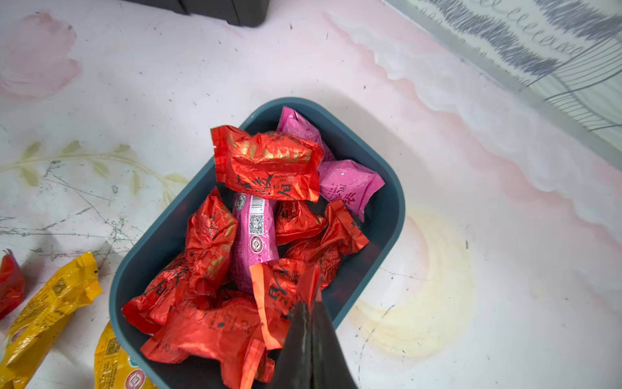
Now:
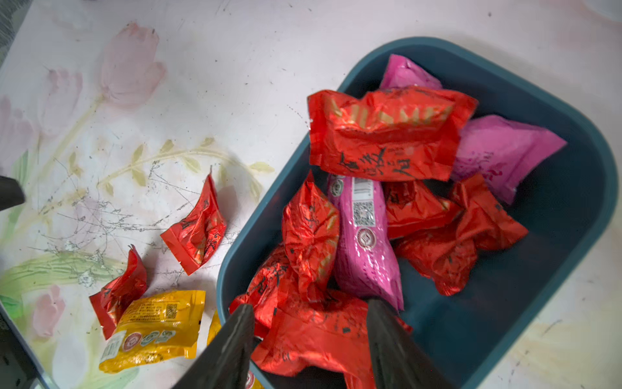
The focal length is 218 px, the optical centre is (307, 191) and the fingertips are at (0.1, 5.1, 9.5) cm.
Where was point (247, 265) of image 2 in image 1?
[148, 268]
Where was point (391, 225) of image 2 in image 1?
[280, 234]
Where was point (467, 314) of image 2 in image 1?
[328, 303]
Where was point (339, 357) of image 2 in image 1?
[210, 346]
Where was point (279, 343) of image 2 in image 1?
[165, 337]
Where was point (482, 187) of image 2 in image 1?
[343, 209]
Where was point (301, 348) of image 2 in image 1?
[180, 340]
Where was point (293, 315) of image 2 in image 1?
[179, 313]
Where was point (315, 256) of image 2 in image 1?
[207, 257]
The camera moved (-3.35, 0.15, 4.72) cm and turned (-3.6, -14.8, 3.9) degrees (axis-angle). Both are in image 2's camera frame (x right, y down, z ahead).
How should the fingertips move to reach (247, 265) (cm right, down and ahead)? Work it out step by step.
Same point in image 1: (148, 268)
Lens distortion: small
Without the rotation = (148, 268) rotated by (3.6, 14.8, -3.9) degrees = (228, 251)
Shift in x = 228 - 247 = -19 px
Pixels from centre = 228 - 307 = -79 px
Depth = (focal length × move right - pixels from centre × move ahead) / shift = (218 × (-3.35) - (-79) × 4.72) / (-19) = (-730.3 - (-372.88)) / (-19) = -357.42 / (-19) = 18.8 cm
Right of the camera ≈ -5.2 cm
Down from the camera ≈ 6.0 cm
From the fingertips = (right, down, depth) - fingertips = (-5.2, 6.0, 18.8) - (0.1, 5.1, 9.5) = (-5.3, 0.9, 9.3) cm
If I closed now, would that point be between the fingertips? no
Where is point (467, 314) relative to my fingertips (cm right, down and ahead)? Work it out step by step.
Same point in image 1: (328, 303)
Lens distortion: small
Without the rotation = (328, 303) rotated by (3.6, 14.8, -3.9) degrees = (394, 289)
Shift in x = 394 - 467 = -73 px
Pixels from centre = 394 - 307 = 87 px
Depth = (focal length × move right - pixels from centre × move ahead) / shift = (218 × (-3.35) - 87 × 4.72) / (-73) = (-730.3 - 410.64) / (-73) = -1140.94 / (-73) = 15.6 cm
Right of the camera ≈ 11.5 cm
Down from the camera ≈ 8.3 cm
From the fingertips = (right, down, depth) - fingertips = (11.5, 8.3, 15.6) - (0.1, 5.1, 9.5) = (11.4, 3.2, 6.1) cm
If I closed now, would that point be between the fingertips? no
